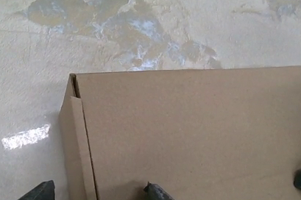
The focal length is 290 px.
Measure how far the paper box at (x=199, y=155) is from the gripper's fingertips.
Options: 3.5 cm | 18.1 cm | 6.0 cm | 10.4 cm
6.0 cm
